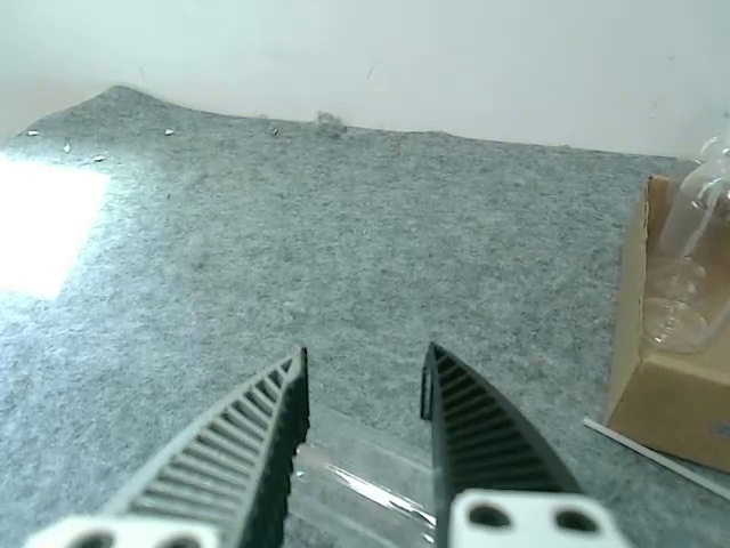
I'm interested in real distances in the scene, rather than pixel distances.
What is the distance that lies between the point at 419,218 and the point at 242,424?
1.159ft

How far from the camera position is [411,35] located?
1.732 ft

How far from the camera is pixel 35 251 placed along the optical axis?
41.7 cm

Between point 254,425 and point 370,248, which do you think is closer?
point 254,425

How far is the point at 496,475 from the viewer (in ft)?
0.282

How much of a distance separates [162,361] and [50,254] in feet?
0.547

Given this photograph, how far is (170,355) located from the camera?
0.331 meters

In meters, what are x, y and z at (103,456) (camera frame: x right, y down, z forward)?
(-0.141, 0.096, 0.280)

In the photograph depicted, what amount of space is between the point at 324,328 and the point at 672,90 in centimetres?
40.1

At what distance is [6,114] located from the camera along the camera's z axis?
792 mm

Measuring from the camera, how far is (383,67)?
558 mm

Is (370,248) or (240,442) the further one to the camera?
(370,248)

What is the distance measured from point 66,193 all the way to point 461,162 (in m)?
0.374

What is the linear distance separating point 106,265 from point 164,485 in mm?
362

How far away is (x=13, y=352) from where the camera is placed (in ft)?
1.124

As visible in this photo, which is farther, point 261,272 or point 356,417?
point 261,272

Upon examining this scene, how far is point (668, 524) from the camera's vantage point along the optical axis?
0.236 metres

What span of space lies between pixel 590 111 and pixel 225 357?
42.9 cm

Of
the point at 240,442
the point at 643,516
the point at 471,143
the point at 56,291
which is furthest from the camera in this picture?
the point at 471,143

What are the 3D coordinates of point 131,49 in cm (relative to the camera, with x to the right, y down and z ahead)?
(-29.0, -28.7, 64.5)

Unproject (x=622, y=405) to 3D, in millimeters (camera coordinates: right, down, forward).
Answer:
(130, 64, 260)

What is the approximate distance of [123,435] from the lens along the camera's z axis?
0.948ft

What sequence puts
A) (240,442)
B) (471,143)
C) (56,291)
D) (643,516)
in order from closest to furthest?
1. (240,442)
2. (643,516)
3. (56,291)
4. (471,143)
